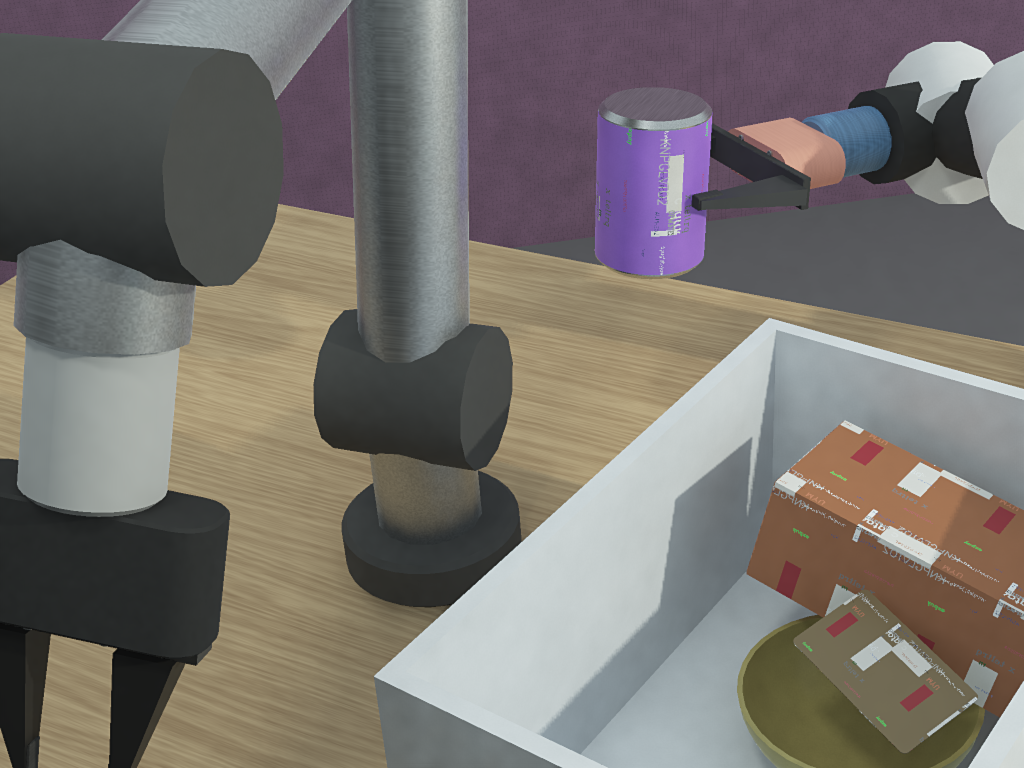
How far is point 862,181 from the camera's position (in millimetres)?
3462

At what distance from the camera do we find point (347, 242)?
4.884ft

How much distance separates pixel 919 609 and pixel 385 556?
34.6 centimetres

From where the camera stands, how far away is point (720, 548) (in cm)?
99.6

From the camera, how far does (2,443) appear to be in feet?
4.053

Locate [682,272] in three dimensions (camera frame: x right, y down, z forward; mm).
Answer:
(113, -74, 1054)

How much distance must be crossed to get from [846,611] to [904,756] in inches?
3.74

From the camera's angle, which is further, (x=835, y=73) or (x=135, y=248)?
(x=835, y=73)

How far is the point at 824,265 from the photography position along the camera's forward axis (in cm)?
324.8

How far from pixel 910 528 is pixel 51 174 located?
50.5 cm

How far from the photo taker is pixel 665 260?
1.044 metres

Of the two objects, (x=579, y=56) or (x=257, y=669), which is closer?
(x=257, y=669)

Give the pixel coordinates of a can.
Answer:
(651, 181)

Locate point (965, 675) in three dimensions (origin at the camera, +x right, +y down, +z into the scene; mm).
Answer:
(245, 157, 857)

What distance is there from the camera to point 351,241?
1490 millimetres

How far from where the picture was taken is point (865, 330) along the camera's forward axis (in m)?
1.293

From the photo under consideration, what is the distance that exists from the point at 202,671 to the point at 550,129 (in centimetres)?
240.1

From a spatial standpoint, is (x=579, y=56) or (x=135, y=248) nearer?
(x=135, y=248)
